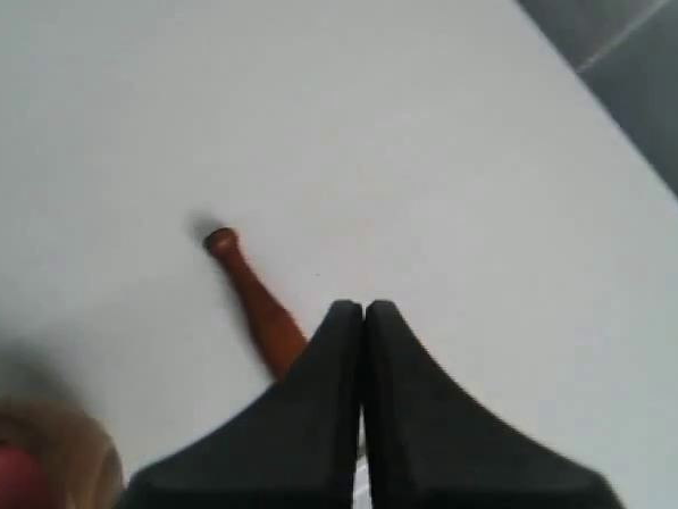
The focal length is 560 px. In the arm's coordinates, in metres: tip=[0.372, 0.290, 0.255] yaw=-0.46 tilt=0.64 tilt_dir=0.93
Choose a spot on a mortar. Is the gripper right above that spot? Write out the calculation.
Mortar: at (44, 464)
Spot straight below the gripper: (294, 369)
Offset right in the image ≈ -0.111 m
Offset up in the image ≈ -0.040 m
Image right, in the arm's axes = (cos(yaw), sin(yaw)) = (cos(-0.46), sin(-0.46)) = (0.896, -0.444)
Image up, in the arm's axes = (-sin(yaw), cos(yaw)) = (0.444, 0.896)
Move = offset right · image right + offset up · image up = -0.111 · (0.896, -0.444) + (-0.040) · (0.444, 0.896) = (-0.117, 0.013) m
New position = tip + move = (0.372, 0.290) + (-0.117, 0.013) = (0.255, 0.303) m
Distance to move = √((-0.117)² + 0.013²) = 0.118 m
Lined up (within 0.02 m)? 0.118 ≥ 0.02, so no
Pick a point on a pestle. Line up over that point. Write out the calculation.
Pestle: at (252, 298)
Spot straight below the gripper: (294, 369)
Offset right in the image ≈ -0.030 m
Offset up in the image ≈ 0.047 m
Image right, in the arm's axes = (cos(yaw), sin(yaw)) = (cos(-0.46), sin(-0.46)) = (0.896, -0.444)
Image up, in the arm's axes = (-sin(yaw), cos(yaw)) = (0.444, 0.896)
Move = offset right · image right + offset up · image up = -0.030 · (0.896, -0.444) + 0.047 · (0.444, 0.896) = (-0.006, 0.055) m
New position = tip + move = (0.372, 0.290) + (-0.006, 0.055) = (0.366, 0.345) m
Distance to move = √((-0.006)² + 0.055²) = 0.055 m
Already lined up (within 0.02 m)? 0.055 ≥ 0.02, so no
